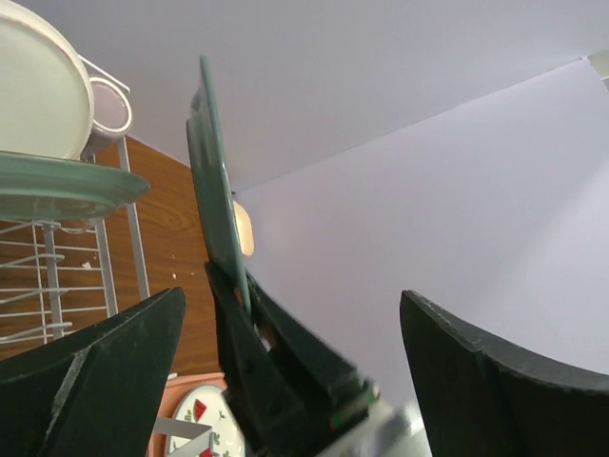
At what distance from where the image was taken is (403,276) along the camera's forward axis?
0.885 meters

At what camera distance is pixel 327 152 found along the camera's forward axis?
98.2 centimetres

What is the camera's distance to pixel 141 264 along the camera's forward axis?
0.483m

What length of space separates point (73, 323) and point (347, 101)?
2.068 ft

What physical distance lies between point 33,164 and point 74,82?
177mm

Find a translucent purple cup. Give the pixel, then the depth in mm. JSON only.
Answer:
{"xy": [109, 106], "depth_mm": 471}

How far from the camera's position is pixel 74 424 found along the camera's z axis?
3.07 inches

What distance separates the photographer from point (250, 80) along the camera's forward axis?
0.649m

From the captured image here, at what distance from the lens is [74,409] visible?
78 millimetres

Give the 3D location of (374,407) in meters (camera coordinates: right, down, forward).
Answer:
(0.035, 0.097, 0.202)

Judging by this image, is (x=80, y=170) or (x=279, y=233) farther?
(x=279, y=233)

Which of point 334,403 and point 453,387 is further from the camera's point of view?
point 334,403

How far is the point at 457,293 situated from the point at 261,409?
745 mm

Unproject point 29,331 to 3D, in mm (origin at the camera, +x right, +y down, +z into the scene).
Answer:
(-277, 99, 361)

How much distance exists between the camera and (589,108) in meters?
0.798

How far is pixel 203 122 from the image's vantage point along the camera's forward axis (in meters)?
0.219

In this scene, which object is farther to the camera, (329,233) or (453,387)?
(329,233)

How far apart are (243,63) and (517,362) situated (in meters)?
0.632
